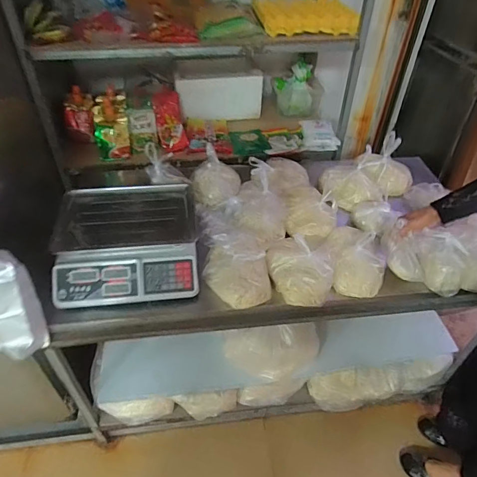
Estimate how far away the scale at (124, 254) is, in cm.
96.6
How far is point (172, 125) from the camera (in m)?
1.359
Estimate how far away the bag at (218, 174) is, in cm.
114.8
